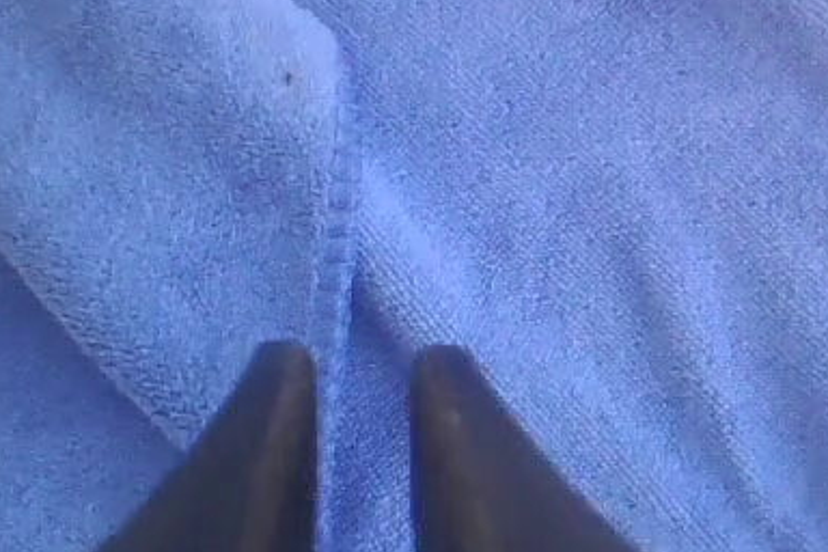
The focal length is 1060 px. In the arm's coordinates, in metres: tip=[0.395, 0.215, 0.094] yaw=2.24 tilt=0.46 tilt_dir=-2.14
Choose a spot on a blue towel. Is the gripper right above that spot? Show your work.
Blue towel: at (145, 26)
Where the gripper would land: (420, 363)
Error right in the image ≈ -0.047 m
Error up in the image ≈ 0.059 m
Image right, in the arm's axes = (cos(yaw), sin(yaw)) = (cos(2.24), sin(2.24)) = (-0.620, 0.784)
Image up, in the arm's axes = (-sin(yaw), cos(yaw)) = (-0.784, -0.620)
Move = error right × image right + error up × image up = -0.047 × (-0.620, 0.784) + 0.059 × (-0.784, -0.620) = (-0.017, -0.073) m
Target = tip + move = (0.395, 0.215) + (-0.017, -0.073) = (0.378, 0.142) m
Distance to move = √((-0.017)² + (-0.073)²) = 0.075 m
Lined up (within 0.02 m)? 0.075 ≥ 0.02, so no
